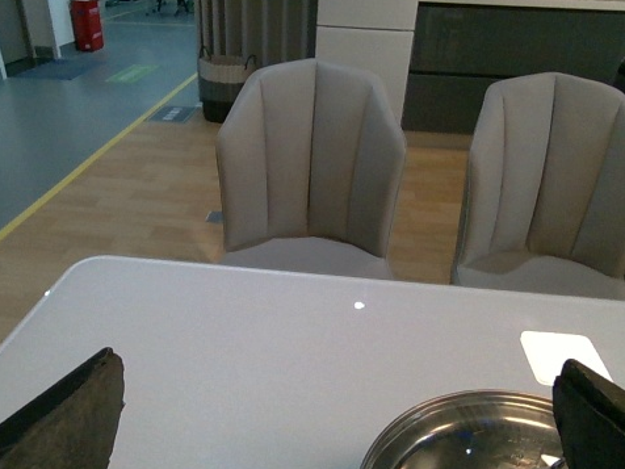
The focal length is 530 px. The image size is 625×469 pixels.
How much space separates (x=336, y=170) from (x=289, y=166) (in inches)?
5.07

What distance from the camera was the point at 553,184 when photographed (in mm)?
1373

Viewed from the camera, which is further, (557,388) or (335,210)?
(335,210)

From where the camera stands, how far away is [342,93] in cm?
135.4

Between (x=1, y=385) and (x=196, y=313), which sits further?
(x=196, y=313)

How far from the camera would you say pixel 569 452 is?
0.095 metres

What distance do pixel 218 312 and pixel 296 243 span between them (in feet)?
2.571

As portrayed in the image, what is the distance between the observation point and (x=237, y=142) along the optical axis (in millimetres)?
1339

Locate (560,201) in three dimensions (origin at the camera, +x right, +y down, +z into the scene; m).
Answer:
(0.639, -0.083, 1.385)

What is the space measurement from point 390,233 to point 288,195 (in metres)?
0.302

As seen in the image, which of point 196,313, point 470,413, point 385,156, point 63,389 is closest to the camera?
point 63,389

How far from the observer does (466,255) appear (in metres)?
1.411

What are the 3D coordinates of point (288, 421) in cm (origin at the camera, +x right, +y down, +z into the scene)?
(-2.6, 20.0, 55.1)

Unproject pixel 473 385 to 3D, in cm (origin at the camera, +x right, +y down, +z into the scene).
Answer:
(18.9, 17.8, 61.6)

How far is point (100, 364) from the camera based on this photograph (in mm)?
88

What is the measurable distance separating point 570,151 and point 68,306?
119.4 cm

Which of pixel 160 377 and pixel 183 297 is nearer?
pixel 160 377

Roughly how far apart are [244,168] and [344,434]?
94.6cm

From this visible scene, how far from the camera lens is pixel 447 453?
382mm

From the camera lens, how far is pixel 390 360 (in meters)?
0.646

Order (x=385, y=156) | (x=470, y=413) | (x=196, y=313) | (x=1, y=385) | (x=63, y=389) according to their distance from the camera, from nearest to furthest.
(x=63, y=389)
(x=470, y=413)
(x=1, y=385)
(x=196, y=313)
(x=385, y=156)

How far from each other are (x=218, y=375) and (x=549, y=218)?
1.115 metres

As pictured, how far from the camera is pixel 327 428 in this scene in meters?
0.545
